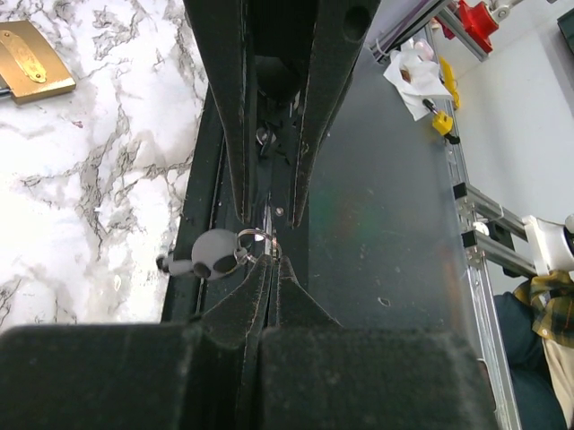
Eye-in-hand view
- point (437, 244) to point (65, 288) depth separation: 14.1 in
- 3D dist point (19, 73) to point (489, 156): 103.8 in
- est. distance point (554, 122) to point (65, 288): 103.5 in
